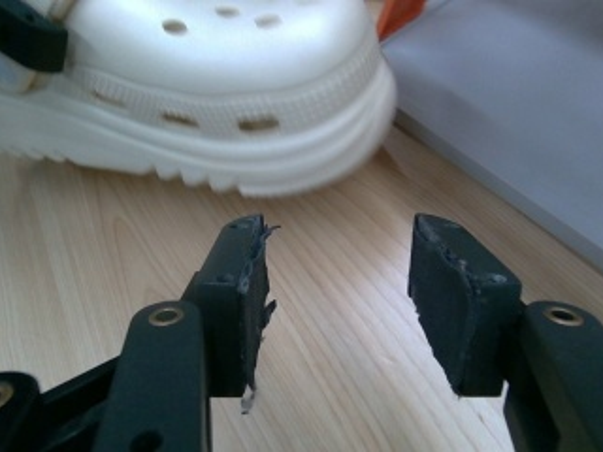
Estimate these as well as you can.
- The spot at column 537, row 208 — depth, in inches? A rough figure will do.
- 7in
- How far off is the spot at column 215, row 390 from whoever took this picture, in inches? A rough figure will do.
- 3in
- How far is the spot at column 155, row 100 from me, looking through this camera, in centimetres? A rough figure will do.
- 16cm
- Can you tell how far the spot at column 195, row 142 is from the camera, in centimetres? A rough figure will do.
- 18cm
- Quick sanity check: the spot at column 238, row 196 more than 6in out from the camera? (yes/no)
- yes
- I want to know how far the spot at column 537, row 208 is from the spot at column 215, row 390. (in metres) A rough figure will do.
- 0.17m
